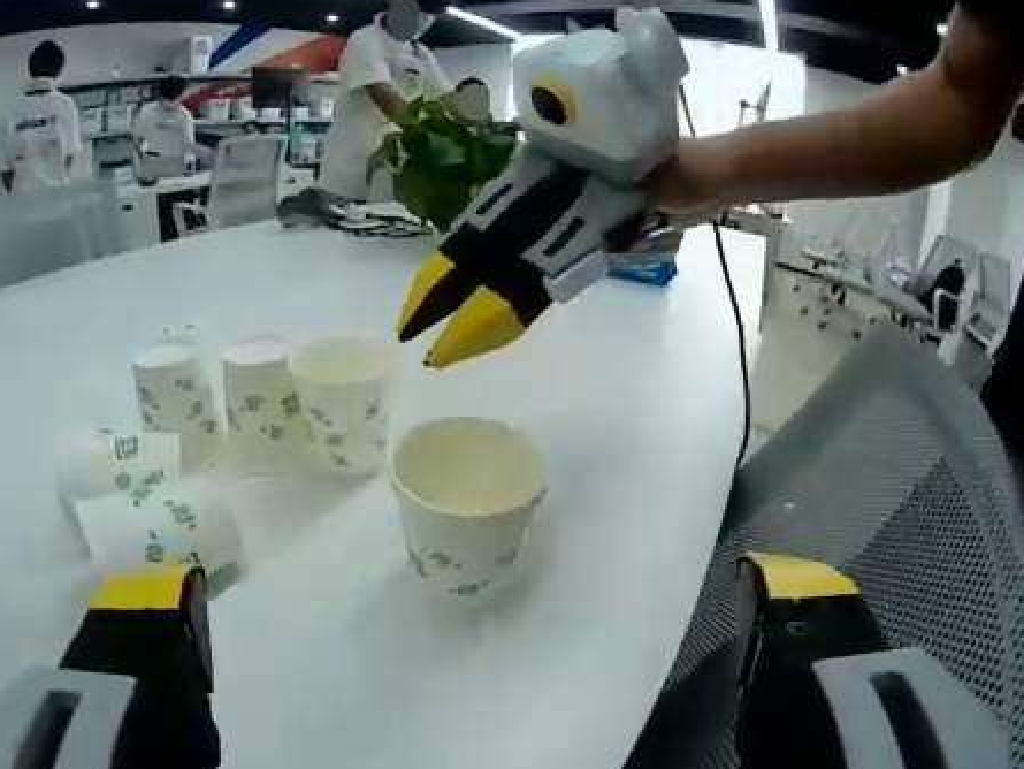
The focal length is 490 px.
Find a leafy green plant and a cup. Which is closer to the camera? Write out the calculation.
Leafy green plant: pixel (440, 157), depth ≈ 80.9 cm
Cup: pixel (465, 470), depth ≈ 23.7 cm
Comparison: 23.7 < 80.9
Closer to the camera: cup
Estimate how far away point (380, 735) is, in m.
0.162
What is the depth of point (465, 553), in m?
0.196
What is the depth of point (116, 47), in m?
3.443
